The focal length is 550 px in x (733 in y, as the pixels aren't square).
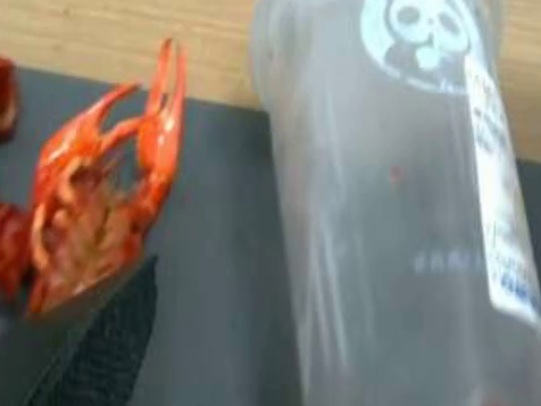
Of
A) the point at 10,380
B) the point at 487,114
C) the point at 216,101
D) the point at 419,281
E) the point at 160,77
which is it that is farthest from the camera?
the point at 216,101

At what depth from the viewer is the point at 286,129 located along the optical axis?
0.551 feet

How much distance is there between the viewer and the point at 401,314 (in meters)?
0.115

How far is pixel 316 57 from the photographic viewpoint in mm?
160

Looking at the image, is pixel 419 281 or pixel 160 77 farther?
pixel 160 77

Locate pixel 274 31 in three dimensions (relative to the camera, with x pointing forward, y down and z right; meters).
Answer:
(0.182, -0.041, 0.002)

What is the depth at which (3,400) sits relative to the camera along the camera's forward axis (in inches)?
3.14

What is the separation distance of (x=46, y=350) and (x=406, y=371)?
6.6 centimetres

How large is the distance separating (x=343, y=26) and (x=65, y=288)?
0.097 metres

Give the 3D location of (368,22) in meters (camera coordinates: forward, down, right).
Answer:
(0.152, -0.037, 0.027)

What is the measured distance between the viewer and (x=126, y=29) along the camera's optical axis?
11.72 inches

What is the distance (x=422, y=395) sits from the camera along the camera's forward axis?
4.16 inches

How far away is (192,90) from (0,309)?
0.392ft

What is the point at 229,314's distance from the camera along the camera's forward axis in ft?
0.621

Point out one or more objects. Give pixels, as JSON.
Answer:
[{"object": "clear plastic cup", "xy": [421, 237]}]

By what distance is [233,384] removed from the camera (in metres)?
0.173

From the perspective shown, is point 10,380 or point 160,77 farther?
point 160,77

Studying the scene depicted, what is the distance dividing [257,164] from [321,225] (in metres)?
0.098
